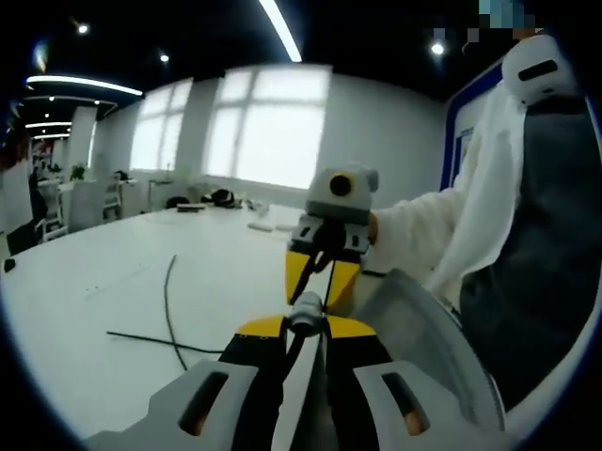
Prompt: How far does the gland @ 307,310 sit from the surface at 388,337? Measure in feet.
Response: 0.7ft

Prompt: How far does the surface at 298,239 sit from the surface at 161,85? Measure in feet.
Response: 14.6ft

Prompt: How far does the surface at 166,133 sit from the surface at 208,78? Measure in feet.
Response: 3.9ft

Prompt: How far does the surface at 330,132 sit from the surface at 257,127? Measure in feet.
Response: 3.2ft

